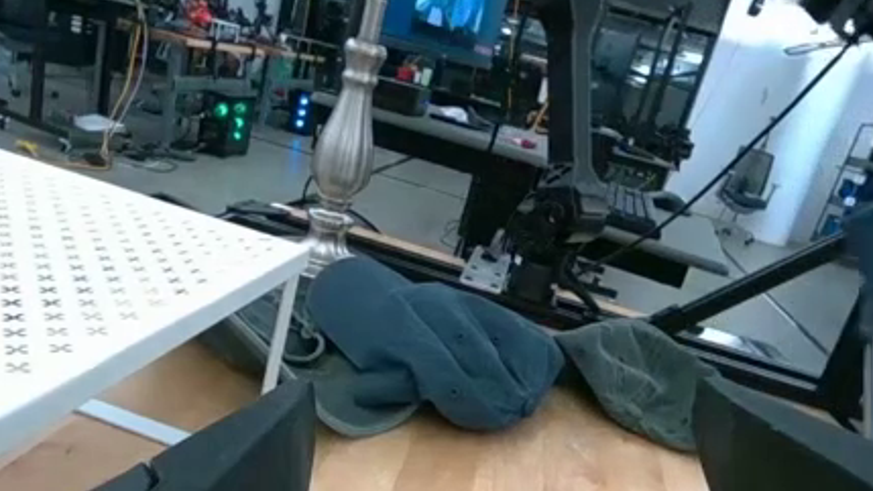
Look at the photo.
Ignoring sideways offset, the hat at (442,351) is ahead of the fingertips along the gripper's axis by 13.0 in.
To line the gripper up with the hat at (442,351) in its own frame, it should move 0.4 in left and 5.9 in down.
